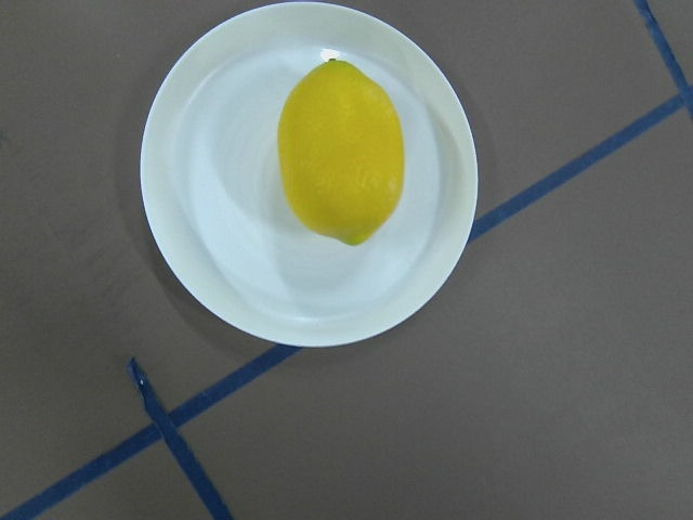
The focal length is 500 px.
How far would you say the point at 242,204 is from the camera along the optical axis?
27.6cm

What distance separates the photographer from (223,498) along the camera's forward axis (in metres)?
0.273

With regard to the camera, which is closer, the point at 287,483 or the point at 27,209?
the point at 27,209

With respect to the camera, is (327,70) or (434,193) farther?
(434,193)

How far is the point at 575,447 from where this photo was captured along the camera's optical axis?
31.9 centimetres

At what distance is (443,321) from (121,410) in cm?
18.5

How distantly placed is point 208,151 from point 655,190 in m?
0.287

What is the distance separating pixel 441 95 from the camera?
0.944ft

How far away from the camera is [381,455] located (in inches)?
11.58

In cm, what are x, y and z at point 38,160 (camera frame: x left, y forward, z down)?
(16.0, 26.0, -5.3)

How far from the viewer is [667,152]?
1.103 ft

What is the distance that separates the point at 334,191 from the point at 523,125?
0.143m

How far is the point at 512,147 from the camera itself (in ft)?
1.016

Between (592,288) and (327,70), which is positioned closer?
(327,70)

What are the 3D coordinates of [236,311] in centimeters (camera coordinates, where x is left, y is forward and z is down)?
(6.0, 27.2, 2.7)

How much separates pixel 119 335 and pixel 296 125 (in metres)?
0.144

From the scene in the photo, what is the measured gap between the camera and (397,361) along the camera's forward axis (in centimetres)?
29.7

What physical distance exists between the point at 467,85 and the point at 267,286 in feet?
0.556

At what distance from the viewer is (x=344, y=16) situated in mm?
277

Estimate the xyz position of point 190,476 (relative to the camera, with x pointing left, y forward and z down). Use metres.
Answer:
(0.085, 0.271, 0.116)

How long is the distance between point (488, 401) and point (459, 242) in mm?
101
